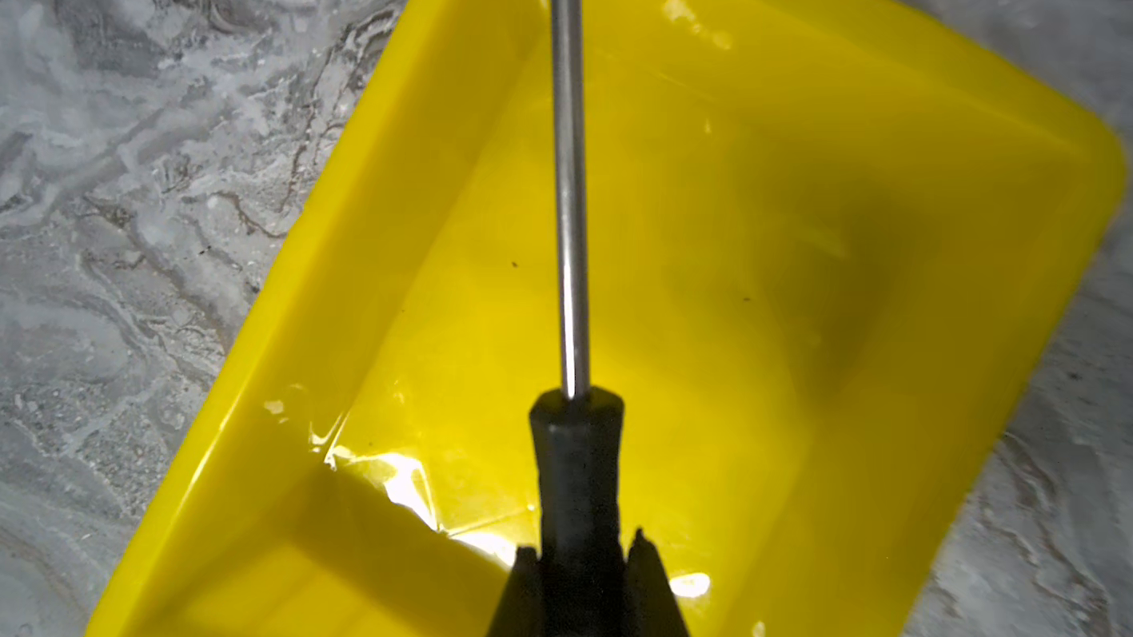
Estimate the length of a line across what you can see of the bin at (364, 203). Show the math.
Real size: about 19.3 cm
Edge pixels: (280, 254), (925, 582)
Size in pixels = sqrt((925 - 280)^2 + (582 - 254)^2) = 724 px
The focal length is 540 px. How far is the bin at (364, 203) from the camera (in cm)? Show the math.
Depth = focal length * real size / size in pixels = 540 * 19.3 / 724 = 14.4 cm
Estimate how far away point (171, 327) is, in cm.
22.9
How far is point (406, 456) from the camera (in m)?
0.21
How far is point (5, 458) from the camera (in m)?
0.23
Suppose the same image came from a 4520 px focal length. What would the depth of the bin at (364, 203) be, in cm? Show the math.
Depth = focal length * real size / size in pixels = 4520 * 19.3 / 724 = 120.5 cm
